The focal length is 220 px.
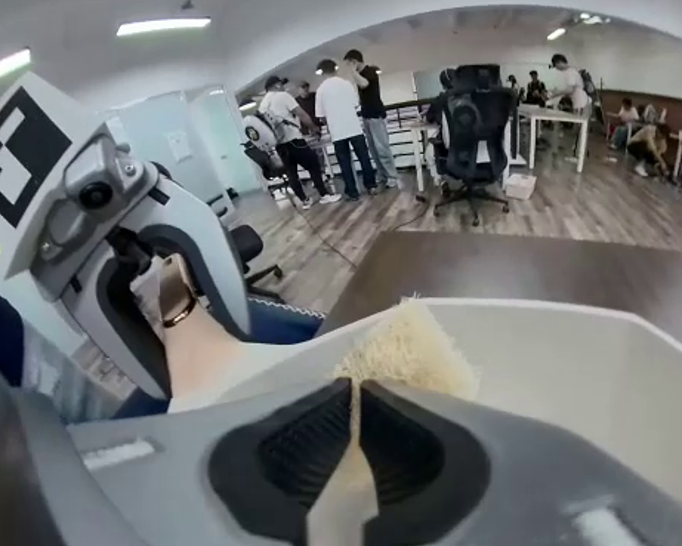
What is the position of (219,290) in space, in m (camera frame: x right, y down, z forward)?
(-0.074, 0.011, 0.128)

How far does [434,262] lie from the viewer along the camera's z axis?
295mm

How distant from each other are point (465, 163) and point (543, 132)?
3.268 m

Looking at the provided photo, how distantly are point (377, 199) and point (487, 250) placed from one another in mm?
2362

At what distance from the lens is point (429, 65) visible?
2.822 meters

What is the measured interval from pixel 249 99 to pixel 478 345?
4755mm

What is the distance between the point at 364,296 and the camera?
28.3cm

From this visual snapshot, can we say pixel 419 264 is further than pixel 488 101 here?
No

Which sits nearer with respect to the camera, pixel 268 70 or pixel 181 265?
pixel 181 265

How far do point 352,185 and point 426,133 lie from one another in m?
1.053

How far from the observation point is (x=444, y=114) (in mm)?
1399

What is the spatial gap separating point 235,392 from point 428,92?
4.676m

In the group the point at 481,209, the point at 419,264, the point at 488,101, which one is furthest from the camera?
the point at 481,209

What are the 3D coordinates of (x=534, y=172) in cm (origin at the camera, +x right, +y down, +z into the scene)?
(252.5, -131.6, 221.2)

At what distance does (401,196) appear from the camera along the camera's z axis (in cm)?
240.0

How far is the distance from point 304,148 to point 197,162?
83.53 inches

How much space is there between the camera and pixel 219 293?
0.420ft

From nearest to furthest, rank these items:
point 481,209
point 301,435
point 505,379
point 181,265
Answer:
point 301,435 → point 505,379 → point 181,265 → point 481,209

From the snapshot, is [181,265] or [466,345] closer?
[466,345]

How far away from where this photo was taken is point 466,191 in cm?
182.2

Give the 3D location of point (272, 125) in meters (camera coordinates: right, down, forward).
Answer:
(-0.775, -1.652, 2.199)

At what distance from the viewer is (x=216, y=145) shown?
351.8 centimetres

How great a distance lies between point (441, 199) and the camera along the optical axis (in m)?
2.100
